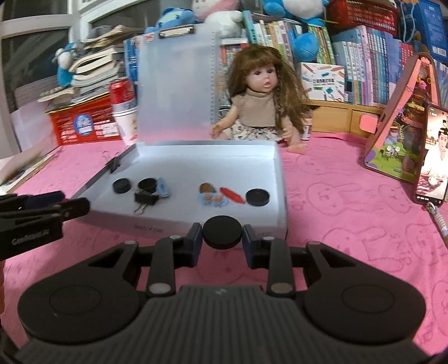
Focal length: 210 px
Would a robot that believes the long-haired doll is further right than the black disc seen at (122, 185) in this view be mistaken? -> No
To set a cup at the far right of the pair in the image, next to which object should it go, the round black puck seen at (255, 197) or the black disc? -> The round black puck
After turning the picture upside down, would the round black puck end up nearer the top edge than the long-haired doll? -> Yes
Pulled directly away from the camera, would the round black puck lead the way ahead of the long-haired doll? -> No
